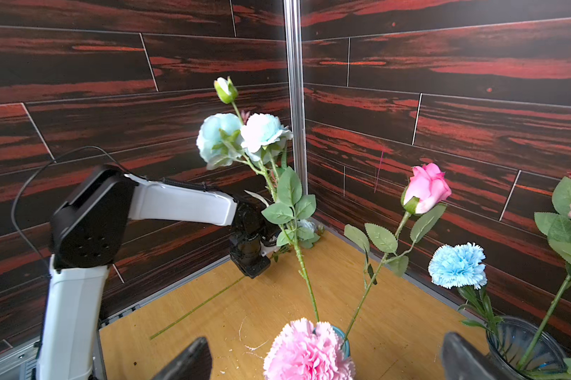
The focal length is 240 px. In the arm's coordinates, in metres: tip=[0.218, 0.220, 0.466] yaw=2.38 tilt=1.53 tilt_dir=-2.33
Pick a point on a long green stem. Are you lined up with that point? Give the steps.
Long green stem: pixel (570, 277)
Where the gripper would land if it went straight down: below the image
Offset right in the image ≈ 0.347 m
Offset up in the image ≈ 0.195 m
Image right, in the arm's axes = (cos(yaw), sin(yaw)) = (cos(2.38), sin(2.38)) = (-0.724, 0.690)
Image up, in the arm's axes = (-sin(yaw), cos(yaw)) = (-0.690, -0.724)
Move = offset right × image right + offset up × image up = 0.347 × (-0.724, 0.690) + 0.195 × (-0.690, -0.724) = (-0.386, 0.098) m
Goal = tip + move = (0.218, 0.220) + (-0.386, 0.098) = (-0.168, 0.318) m
Length of the move = √((-0.386)² + 0.098²) = 0.398 m
Lined up (within 0.02 m)? 0.398 ≥ 0.02, so no
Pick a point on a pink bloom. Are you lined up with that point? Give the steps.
Pink bloom: pixel (309, 374)
Where the gripper would land if it went straight down: below the image
Offset right in the image ≈ -0.012 m
Offset up in the image ≈ 0.050 m
Image right, in the arm's axes = (cos(yaw), sin(yaw)) = (cos(2.38), sin(2.38)) = (-0.724, 0.690)
Image up, in the arm's axes = (-sin(yaw), cos(yaw)) = (-0.690, -0.724)
Move = offset right × image right + offset up × image up = -0.012 × (-0.724, 0.690) + 0.050 × (-0.690, -0.724) = (-0.026, -0.044) m
Goal = tip + move = (0.218, 0.220) + (-0.026, -0.044) = (0.192, 0.176) m
Length of the move = √((-0.026)² + (-0.044)²) = 0.051 m
Lined up (within 0.02 m)? 0.051 ≥ 0.02, so no
